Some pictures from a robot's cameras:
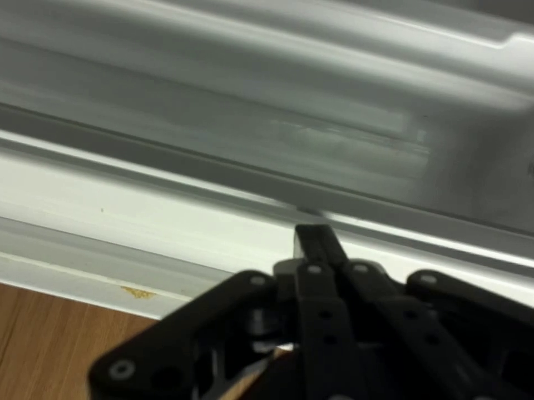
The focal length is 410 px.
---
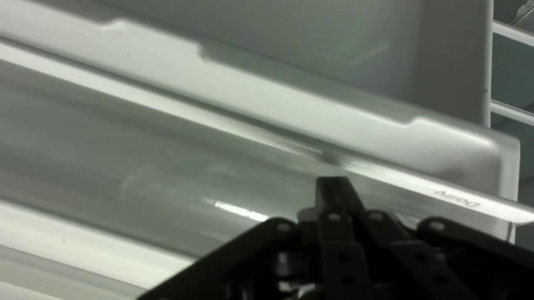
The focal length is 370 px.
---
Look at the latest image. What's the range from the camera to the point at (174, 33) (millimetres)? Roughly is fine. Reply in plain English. Seen from the camera, the point at (174, 33) lies at a depth of 211 mm.
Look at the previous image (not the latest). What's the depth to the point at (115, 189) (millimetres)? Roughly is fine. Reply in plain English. The point at (115, 189) is at a depth of 182 mm.
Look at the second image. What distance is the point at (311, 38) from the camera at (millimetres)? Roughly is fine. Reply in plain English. Judging by eye, the point at (311, 38) is 367 mm from the camera.
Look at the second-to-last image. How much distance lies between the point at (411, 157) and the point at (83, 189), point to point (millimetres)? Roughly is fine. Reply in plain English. Between the point at (411, 157) and the point at (83, 189), the distance is 203 mm.
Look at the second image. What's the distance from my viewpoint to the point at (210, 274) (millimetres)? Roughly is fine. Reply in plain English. Judging by eye, the point at (210, 274) is 97 mm from the camera.
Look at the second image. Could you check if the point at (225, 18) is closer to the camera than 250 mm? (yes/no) No.
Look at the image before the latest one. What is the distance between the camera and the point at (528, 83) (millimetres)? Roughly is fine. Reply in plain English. Judging by eye, the point at (528, 83) is 226 mm from the camera.
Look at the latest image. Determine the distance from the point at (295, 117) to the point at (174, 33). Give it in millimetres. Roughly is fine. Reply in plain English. The actual distance between the point at (295, 117) and the point at (174, 33) is close to 92 mm.
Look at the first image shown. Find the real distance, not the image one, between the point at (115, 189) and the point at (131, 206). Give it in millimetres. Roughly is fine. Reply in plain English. Taking depth into account, the point at (115, 189) and the point at (131, 206) are 15 mm apart.
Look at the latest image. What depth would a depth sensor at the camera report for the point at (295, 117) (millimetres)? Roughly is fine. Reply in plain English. From where the picture was taken, the point at (295, 117) is about 247 mm away.
